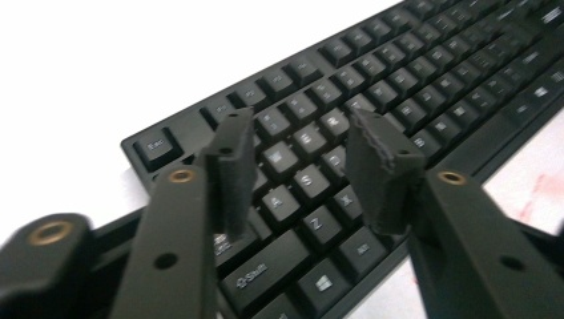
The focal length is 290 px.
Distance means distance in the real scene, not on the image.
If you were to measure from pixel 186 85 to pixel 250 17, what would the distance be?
8.1 cm

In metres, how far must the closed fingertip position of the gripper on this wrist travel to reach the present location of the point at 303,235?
0.047

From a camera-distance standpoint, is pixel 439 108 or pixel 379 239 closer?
pixel 379 239

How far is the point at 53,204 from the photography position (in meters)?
0.143

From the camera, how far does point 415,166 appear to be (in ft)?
0.263

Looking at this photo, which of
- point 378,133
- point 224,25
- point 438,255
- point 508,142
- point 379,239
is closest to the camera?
point 438,255

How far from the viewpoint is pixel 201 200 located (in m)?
0.070

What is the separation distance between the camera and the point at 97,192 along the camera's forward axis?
14.8 cm

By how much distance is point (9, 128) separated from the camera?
0.520 feet

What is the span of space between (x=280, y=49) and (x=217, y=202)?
0.511 ft

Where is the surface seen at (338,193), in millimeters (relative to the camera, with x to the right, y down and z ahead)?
(27, 16, 139)

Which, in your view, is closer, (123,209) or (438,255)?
(438,255)

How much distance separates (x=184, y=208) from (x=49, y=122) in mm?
149

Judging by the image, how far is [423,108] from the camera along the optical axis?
17.1 cm

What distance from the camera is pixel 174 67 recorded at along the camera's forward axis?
190 millimetres

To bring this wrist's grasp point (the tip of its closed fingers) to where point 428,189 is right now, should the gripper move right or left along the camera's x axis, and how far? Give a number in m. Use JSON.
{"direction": "right", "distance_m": 0.033}

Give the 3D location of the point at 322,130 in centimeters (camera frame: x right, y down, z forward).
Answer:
(2.2, -1.6, 15.8)

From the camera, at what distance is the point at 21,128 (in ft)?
0.523

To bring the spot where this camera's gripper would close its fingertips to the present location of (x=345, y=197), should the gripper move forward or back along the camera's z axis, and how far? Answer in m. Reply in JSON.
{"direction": "forward", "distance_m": 0.031}

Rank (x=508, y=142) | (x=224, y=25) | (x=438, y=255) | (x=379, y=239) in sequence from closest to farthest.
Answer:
(x=438, y=255) → (x=379, y=239) → (x=508, y=142) → (x=224, y=25)

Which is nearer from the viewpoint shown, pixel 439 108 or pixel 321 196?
pixel 321 196

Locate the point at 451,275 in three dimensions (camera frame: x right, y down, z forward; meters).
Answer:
(0.036, 0.025, 0.060)

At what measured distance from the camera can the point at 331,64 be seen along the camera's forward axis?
0.182m

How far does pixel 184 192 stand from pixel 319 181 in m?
0.081

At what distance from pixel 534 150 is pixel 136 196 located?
244 mm

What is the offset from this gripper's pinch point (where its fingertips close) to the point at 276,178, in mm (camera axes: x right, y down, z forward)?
(-8, 14, 34)

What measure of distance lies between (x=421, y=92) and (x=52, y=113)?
0.710 feet
